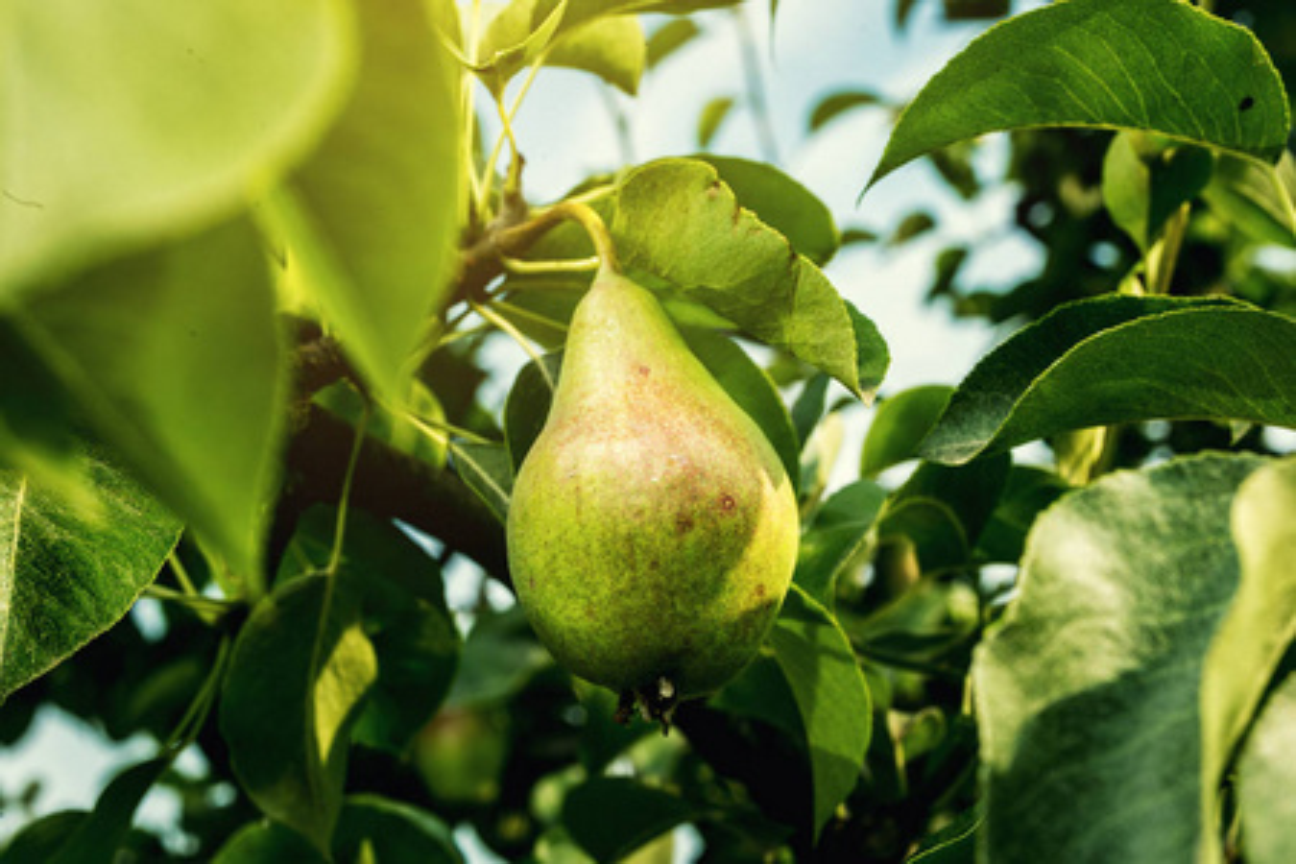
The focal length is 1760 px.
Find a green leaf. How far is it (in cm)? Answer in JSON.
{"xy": [180, 375], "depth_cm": 22.6}
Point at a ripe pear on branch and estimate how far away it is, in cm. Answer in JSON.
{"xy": [646, 508], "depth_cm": 34.0}
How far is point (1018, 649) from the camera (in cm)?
28.5
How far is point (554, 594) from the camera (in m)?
0.347
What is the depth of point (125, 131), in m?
0.210
